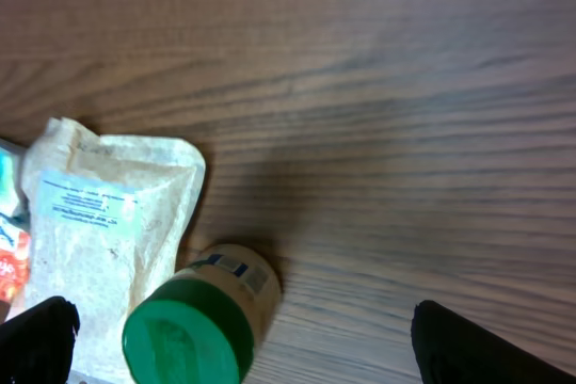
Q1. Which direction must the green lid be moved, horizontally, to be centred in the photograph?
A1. right

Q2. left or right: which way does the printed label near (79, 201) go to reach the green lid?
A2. right

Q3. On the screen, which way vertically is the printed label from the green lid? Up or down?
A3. up

